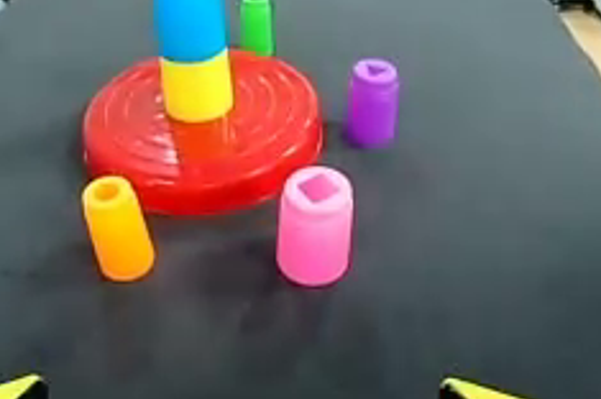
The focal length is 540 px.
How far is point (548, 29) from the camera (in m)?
0.514
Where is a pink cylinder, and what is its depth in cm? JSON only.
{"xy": [313, 211], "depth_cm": 25.8}
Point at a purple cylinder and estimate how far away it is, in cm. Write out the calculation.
Location: (372, 108)
Opposite edges: (372, 60), (372, 147)
Apparent size = 147 − 60 = 87 px
Actual size ≈ 6.0 cm
Depth = focal length × actual size / apparent size = 540 × 6.0 / 87 = 37.2 cm
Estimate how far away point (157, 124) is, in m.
0.364
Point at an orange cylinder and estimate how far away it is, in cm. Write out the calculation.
Location: (121, 241)
Opposite edges: (102, 177), (133, 280)
Apparent size = √((133 − 102)² + (280 − 177)²) = 108 px
Actual size ≈ 5.9 cm
Depth = focal length × actual size / apparent size = 540 × 5.9 / 108 = 29.5 cm
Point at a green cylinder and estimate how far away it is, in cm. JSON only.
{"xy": [257, 6], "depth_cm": 43.7}
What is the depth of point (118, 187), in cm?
27.8
